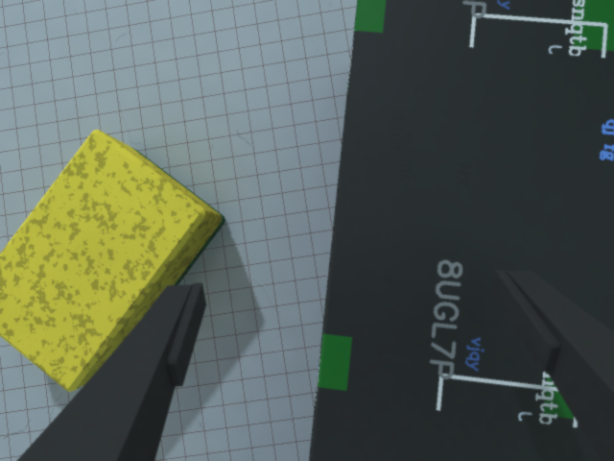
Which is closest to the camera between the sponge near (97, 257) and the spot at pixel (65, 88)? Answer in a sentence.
The sponge near (97, 257) is in front.
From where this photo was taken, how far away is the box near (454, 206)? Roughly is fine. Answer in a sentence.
The box near (454, 206) sits about 0.13 meters away.
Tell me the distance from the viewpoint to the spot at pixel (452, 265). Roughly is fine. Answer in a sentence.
I'd say 0.13 meters.
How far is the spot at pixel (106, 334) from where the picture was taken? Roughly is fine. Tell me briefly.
Depth: 0.17 meters.
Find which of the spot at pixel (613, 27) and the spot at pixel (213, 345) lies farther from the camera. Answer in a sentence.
The spot at pixel (213, 345) is the farther one.
